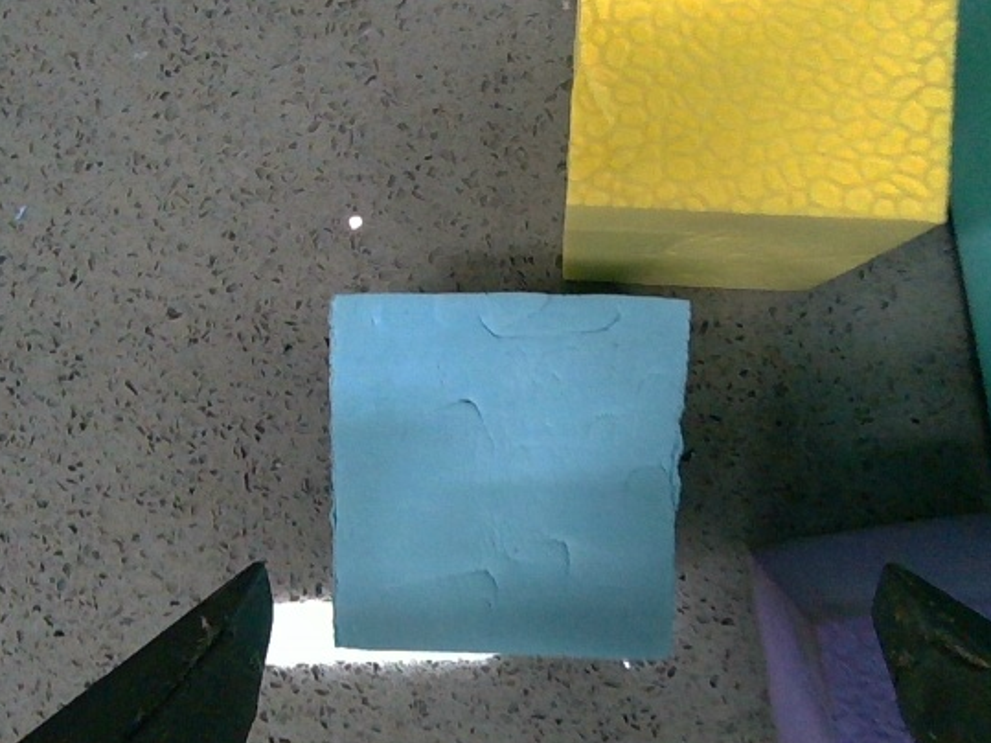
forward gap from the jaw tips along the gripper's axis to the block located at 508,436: 0.023 meters
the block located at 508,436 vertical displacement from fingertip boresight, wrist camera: 0.010 meters up
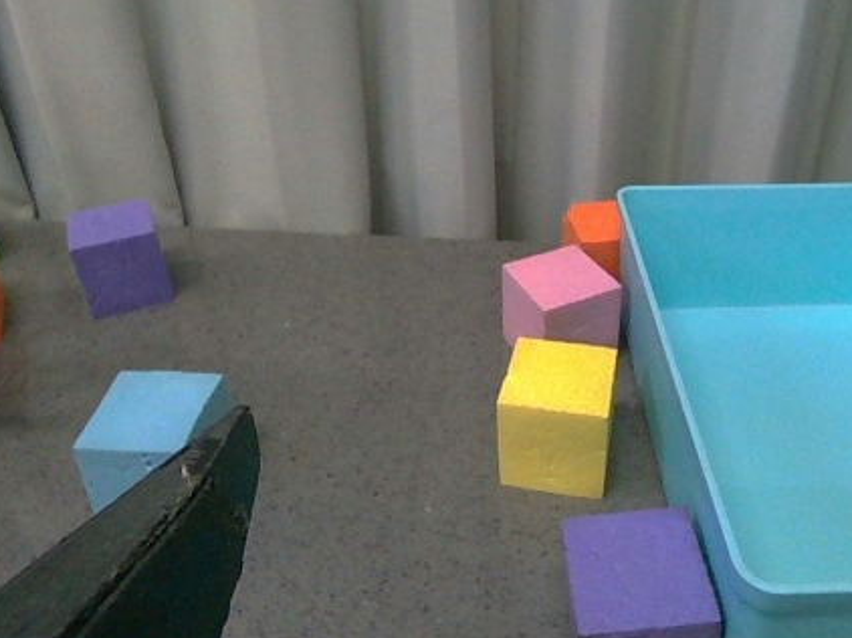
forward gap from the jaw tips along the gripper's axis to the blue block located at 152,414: 0.243 meters
